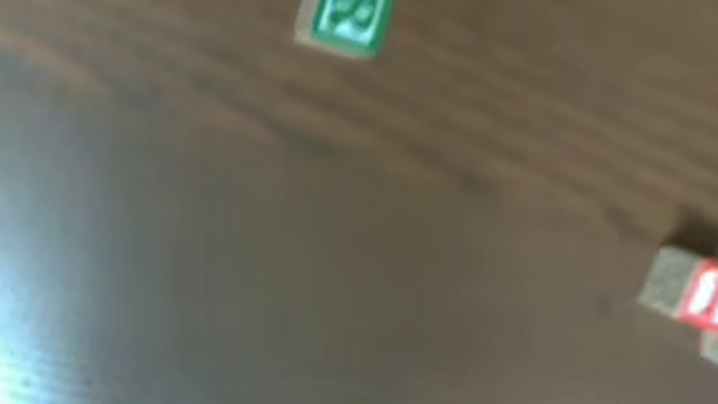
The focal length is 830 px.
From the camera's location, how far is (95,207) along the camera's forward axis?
0.35 metres

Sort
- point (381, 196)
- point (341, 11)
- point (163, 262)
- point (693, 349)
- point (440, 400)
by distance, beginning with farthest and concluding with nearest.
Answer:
point (693, 349)
point (440, 400)
point (381, 196)
point (163, 262)
point (341, 11)

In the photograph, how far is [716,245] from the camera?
0.44 meters

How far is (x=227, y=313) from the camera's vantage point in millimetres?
373

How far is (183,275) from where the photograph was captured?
1.195 feet

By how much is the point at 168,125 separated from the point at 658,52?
23.7 centimetres

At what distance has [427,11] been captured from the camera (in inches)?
14.74

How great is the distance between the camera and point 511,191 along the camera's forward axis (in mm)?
403

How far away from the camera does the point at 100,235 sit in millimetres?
350

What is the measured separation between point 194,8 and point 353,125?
88 mm

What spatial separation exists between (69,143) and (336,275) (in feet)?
0.44

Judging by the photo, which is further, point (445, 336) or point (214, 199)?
point (445, 336)

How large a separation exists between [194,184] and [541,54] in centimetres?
17.2

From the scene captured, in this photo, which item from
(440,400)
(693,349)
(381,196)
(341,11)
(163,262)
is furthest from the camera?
(693,349)

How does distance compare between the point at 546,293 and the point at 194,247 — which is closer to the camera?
the point at 194,247

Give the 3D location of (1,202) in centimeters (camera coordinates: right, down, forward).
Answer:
(-15.2, 0.0, 33.5)

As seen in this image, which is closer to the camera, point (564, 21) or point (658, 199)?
point (564, 21)

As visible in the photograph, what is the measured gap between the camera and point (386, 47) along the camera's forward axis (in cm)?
37.2

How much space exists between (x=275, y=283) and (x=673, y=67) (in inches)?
8.61

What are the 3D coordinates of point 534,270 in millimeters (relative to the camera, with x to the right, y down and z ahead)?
(83, 33, 414)

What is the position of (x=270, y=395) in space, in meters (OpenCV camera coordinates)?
(-0.043, 0.090, 0.387)

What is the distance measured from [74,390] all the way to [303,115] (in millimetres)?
160

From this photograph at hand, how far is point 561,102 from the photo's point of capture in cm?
40.2
